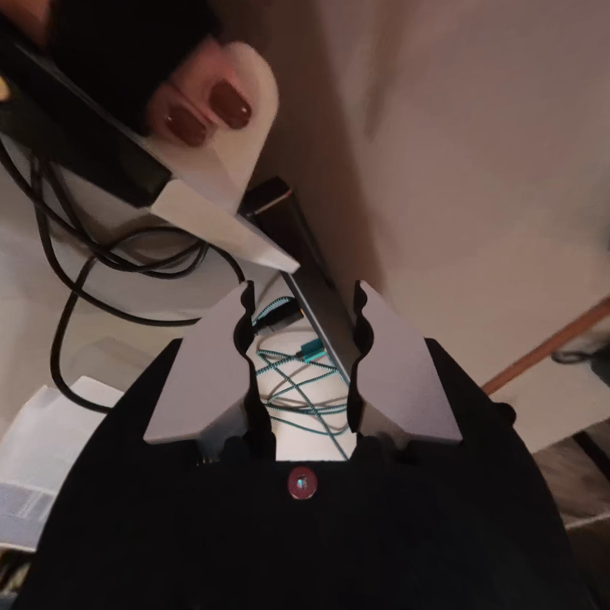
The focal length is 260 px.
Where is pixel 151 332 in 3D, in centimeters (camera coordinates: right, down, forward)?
(-14.5, 2.6, 24.0)

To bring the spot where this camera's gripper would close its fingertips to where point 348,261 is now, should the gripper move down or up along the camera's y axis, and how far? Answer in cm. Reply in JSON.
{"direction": "up", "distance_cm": 2.0}

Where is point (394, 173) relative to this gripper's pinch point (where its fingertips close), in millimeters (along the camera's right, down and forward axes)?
(56, -70, 8)

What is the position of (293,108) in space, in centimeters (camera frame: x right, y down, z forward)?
(-0.7, -11.1, 14.4)

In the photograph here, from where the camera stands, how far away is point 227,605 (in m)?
0.037

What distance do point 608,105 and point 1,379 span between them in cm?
55.4

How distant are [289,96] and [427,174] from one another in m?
0.094

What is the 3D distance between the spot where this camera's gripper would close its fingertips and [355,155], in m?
0.084

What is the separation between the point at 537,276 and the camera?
0.201 m

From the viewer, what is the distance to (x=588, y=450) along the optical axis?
1285mm

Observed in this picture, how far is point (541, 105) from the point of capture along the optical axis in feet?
0.464

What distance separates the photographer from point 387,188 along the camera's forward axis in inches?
6.57

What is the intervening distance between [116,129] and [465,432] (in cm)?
12.2

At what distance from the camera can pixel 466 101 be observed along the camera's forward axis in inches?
5.55

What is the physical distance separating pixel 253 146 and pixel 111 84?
0.042 meters

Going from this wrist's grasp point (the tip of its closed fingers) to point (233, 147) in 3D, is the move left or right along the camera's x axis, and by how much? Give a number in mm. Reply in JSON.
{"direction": "left", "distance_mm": 25}

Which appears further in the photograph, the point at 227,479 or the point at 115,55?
the point at 115,55

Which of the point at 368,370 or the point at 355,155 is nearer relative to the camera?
the point at 368,370

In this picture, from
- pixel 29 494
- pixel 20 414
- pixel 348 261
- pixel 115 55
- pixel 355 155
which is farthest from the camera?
pixel 29 494

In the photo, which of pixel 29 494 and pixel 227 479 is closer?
pixel 227 479

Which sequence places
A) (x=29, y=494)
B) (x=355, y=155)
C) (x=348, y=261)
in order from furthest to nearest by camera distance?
(x=29, y=494) > (x=348, y=261) > (x=355, y=155)

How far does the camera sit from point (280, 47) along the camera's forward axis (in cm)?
13.0

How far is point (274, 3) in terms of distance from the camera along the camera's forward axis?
12.2cm

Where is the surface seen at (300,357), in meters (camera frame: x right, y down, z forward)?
(-0.005, 0.051, 0.251)

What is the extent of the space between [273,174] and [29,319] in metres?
0.259

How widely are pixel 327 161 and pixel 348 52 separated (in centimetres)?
4.9

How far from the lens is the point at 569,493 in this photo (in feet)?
6.992
